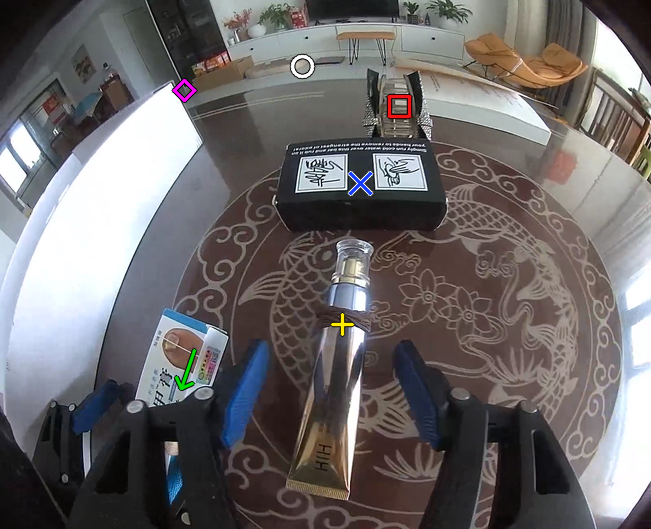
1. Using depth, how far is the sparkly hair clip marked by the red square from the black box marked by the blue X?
Approximately 0.092m.
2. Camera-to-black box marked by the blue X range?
Approximately 0.136m.
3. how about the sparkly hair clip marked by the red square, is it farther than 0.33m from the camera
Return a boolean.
False
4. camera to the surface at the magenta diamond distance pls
Approximately 2.196m.
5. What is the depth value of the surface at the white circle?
Approximately 1.763m.
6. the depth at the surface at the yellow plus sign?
Approximately 0.118m.
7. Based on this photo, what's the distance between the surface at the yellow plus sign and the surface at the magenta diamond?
Approximately 3.776m.
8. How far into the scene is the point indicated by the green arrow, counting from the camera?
Approximately 0.108m.
